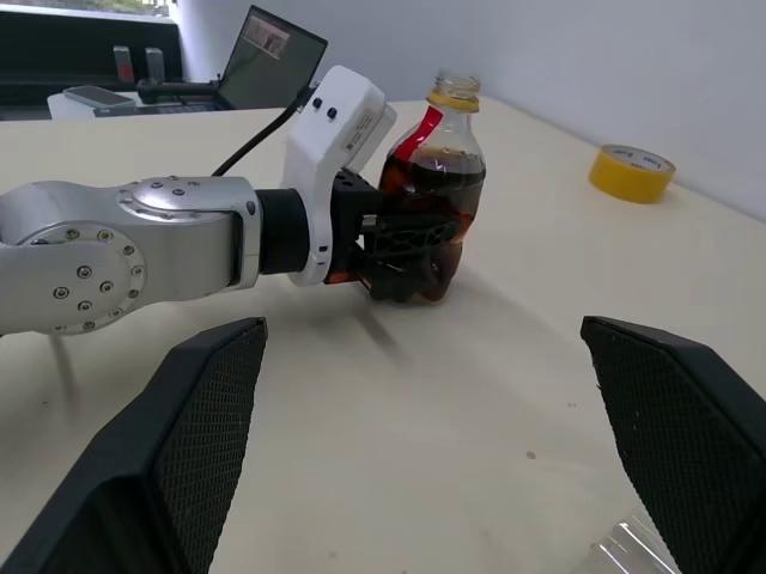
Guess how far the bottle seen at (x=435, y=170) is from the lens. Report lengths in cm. Approximately 27.8 cm
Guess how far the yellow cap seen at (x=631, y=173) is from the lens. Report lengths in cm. Approximately 53.7 cm
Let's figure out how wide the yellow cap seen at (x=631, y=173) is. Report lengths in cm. Approximately 8.4 cm
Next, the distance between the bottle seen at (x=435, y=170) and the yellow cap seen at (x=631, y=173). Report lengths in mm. Approximately 371 mm
